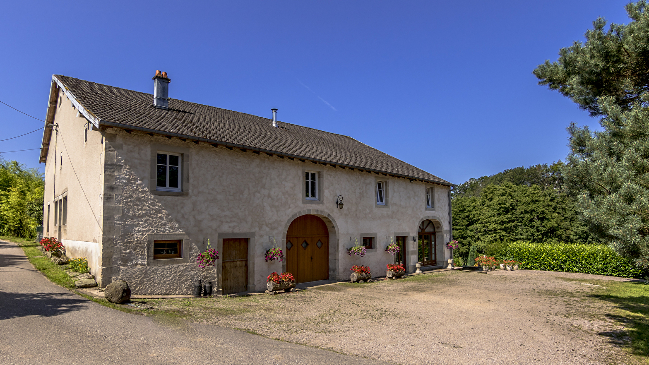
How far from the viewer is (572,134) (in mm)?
6313

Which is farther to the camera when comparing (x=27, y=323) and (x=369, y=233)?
(x=369, y=233)

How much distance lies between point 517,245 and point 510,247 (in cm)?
36

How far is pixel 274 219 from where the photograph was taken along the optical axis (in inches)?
495

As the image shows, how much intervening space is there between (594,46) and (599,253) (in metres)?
14.8

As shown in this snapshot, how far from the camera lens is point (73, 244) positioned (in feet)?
40.3

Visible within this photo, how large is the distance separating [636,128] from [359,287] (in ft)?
32.9

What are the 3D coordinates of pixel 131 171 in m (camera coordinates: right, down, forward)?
(-5.12, -0.28, 9.62)

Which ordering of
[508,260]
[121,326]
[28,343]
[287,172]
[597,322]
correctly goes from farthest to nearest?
[508,260] → [287,172] → [597,322] → [121,326] → [28,343]

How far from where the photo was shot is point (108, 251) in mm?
9106

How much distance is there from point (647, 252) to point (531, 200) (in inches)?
1216

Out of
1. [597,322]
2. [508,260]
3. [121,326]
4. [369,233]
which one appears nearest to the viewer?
[121,326]

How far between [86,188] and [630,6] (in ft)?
44.4

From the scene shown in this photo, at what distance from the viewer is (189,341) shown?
5.94 meters

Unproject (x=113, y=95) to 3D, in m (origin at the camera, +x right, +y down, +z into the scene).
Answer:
(-7.07, -2.91, 12.19)

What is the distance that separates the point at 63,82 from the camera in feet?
38.8

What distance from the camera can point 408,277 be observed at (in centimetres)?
1684

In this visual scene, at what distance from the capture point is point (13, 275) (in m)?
11.0

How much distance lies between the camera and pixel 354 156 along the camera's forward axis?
17.4 meters

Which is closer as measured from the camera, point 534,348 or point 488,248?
point 534,348

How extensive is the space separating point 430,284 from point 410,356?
881 centimetres

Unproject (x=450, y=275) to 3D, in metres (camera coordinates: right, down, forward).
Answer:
(5.98, 4.43, 17.30)

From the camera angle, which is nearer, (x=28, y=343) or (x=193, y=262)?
(x=28, y=343)
